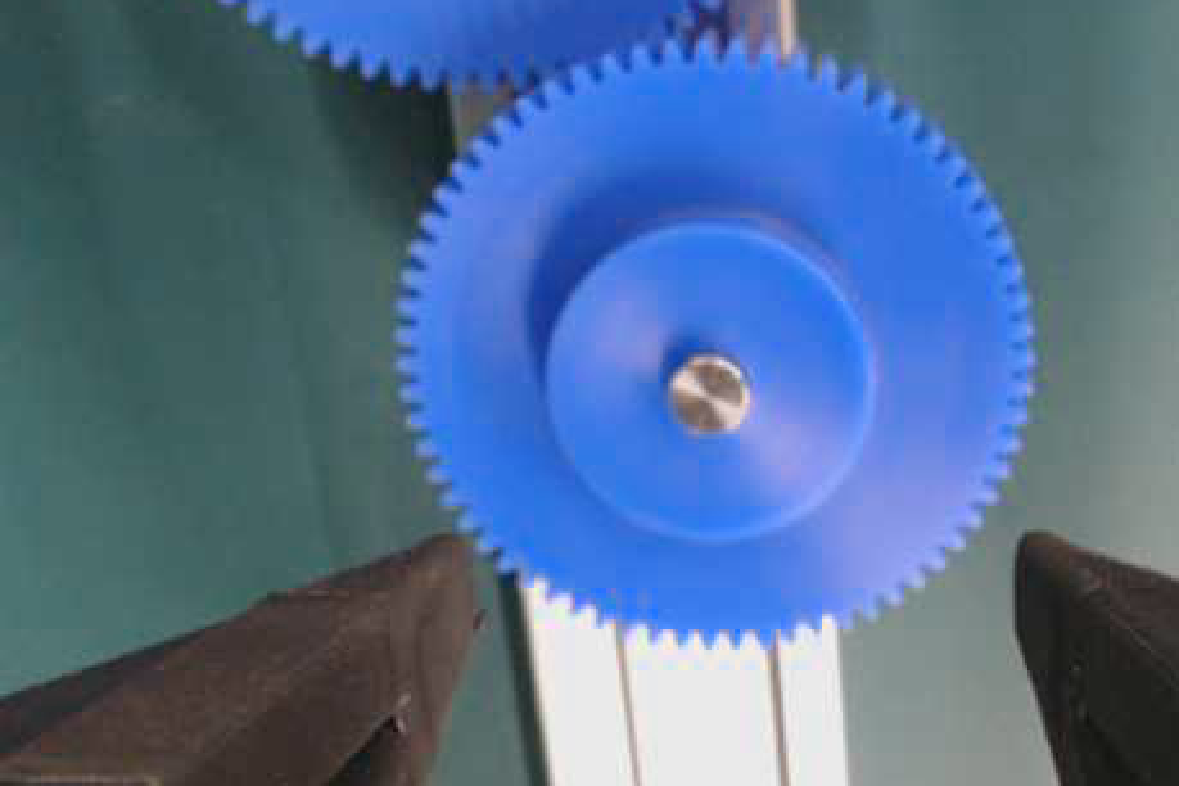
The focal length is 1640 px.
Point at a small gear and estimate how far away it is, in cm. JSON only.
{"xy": [715, 337], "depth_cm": 25.0}
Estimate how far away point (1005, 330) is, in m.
0.26
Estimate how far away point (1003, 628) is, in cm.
35.5
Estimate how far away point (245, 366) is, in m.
0.33
